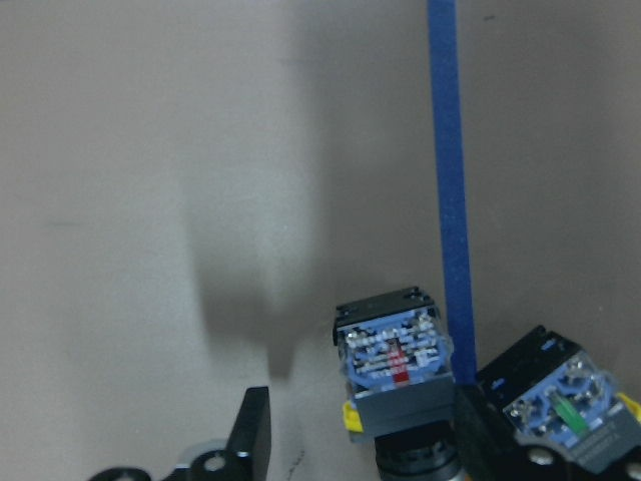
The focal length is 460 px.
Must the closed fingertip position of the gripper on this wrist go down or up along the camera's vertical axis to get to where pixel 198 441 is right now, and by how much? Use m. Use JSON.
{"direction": "down", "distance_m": 0.022}

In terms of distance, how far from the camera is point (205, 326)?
0.589 ft

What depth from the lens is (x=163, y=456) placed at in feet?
0.61

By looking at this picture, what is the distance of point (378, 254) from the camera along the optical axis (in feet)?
0.58

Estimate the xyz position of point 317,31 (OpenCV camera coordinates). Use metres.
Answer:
(-0.002, -0.076, 0.167)

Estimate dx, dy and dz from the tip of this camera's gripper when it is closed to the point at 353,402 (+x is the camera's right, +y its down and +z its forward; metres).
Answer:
(-0.002, -0.002, 0.001)

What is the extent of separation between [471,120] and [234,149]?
0.288 ft

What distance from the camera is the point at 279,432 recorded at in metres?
0.18

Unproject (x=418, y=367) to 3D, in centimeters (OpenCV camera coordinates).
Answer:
(3.1, 4.1, 15.3)

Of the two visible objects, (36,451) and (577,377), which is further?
(36,451)

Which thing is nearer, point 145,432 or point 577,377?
point 577,377

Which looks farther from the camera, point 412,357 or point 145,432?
point 145,432

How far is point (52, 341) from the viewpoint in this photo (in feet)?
0.59

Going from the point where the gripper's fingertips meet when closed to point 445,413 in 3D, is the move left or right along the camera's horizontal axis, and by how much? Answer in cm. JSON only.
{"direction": "right", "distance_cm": 2.8}

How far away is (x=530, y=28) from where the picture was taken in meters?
0.17

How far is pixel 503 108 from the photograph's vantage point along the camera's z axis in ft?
0.56

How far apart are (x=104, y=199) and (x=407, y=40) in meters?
0.13

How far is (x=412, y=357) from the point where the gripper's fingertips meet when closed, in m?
0.03

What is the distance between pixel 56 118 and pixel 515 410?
0.631 ft

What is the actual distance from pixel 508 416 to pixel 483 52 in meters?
0.13

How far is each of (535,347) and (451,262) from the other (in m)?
0.04

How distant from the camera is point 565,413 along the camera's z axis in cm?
15.4

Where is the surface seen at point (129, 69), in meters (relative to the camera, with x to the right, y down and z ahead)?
(-0.070, -0.063, 0.168)

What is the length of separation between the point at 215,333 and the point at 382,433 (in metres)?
0.07

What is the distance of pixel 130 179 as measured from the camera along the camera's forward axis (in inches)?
6.80
